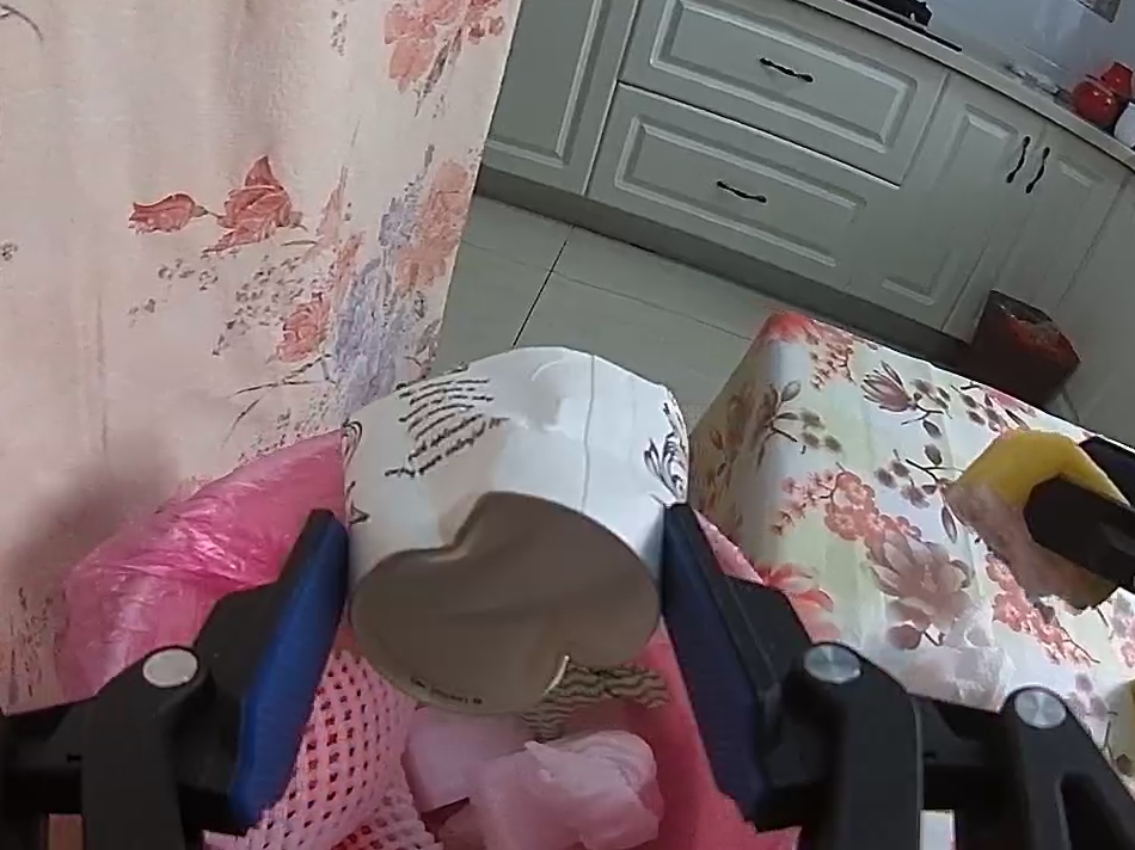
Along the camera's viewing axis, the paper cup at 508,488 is 0.106 m out.
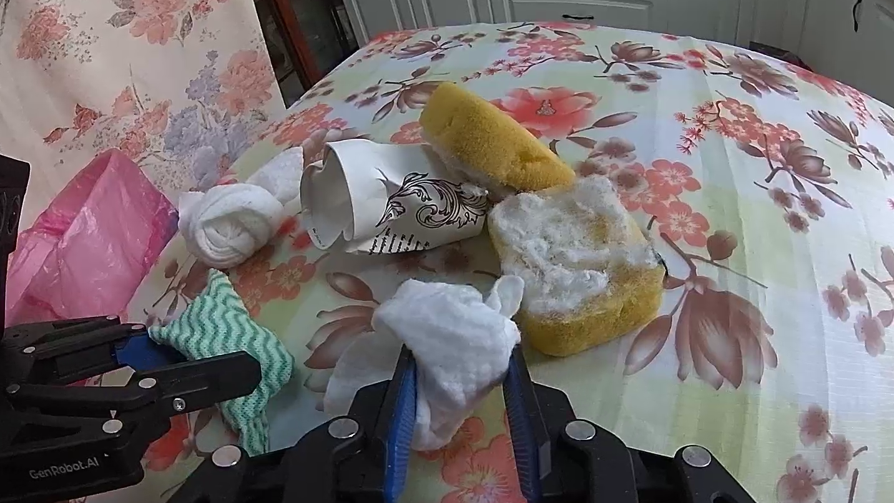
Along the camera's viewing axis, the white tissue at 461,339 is 0.105 m out.
